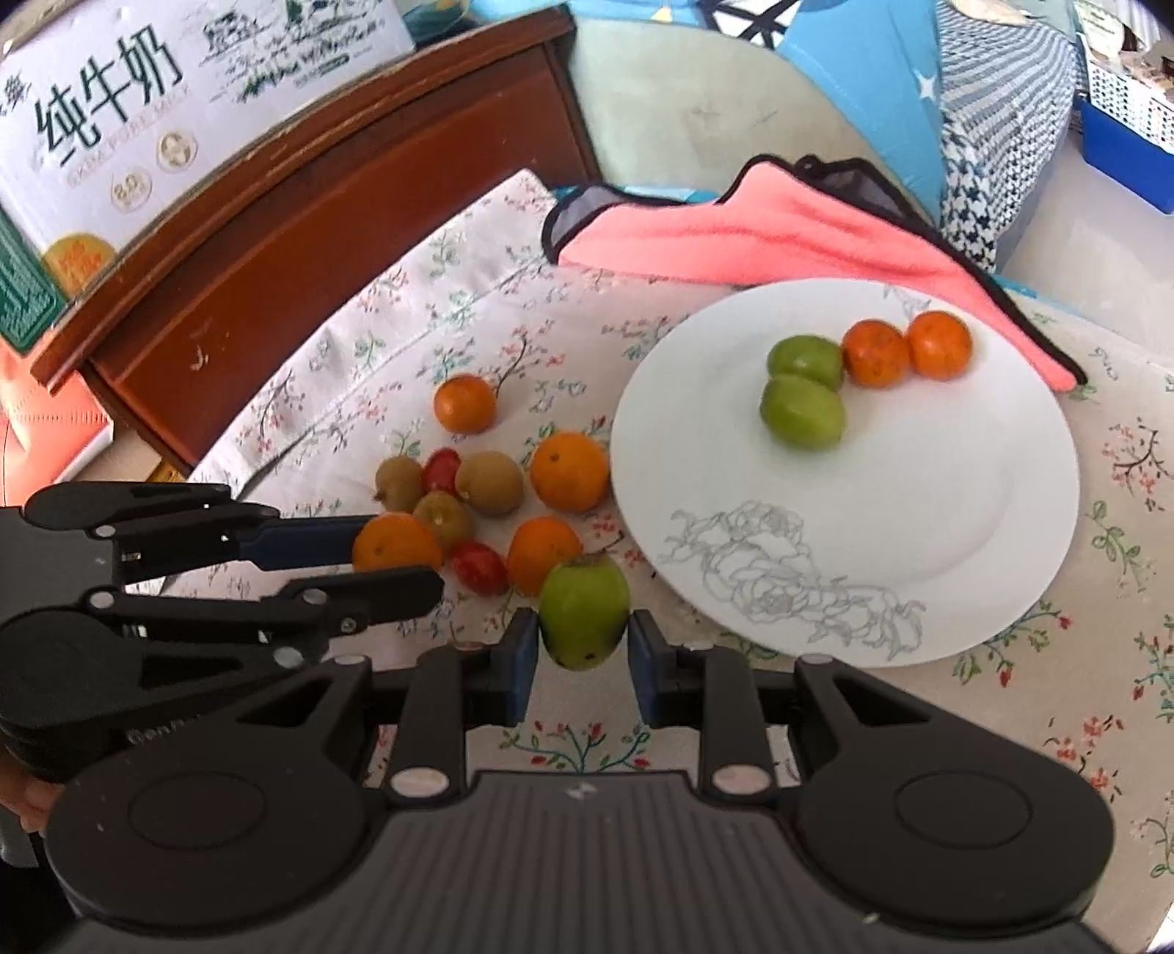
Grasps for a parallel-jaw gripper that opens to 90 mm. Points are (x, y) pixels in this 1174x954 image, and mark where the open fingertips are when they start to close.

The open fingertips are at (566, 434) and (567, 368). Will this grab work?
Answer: No

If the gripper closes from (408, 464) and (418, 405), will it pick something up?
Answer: No

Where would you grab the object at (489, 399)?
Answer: [[415, 432], [532, 396]]

